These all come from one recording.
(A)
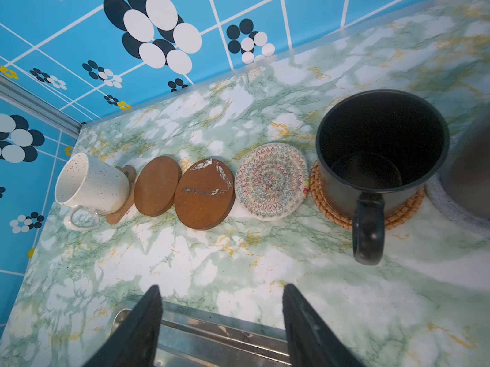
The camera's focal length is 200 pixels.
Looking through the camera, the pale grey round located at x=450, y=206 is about 19.1 cm away.
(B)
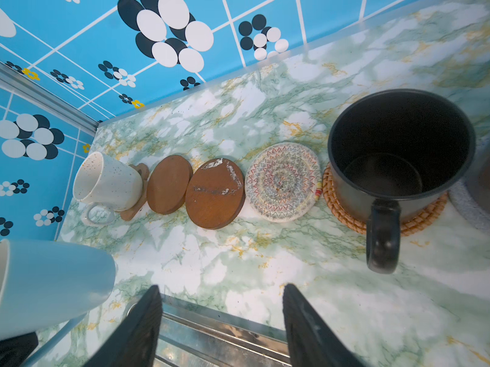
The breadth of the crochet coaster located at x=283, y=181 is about 9.9 cm.
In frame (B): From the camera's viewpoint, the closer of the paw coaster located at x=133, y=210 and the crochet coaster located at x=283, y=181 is the crochet coaster.
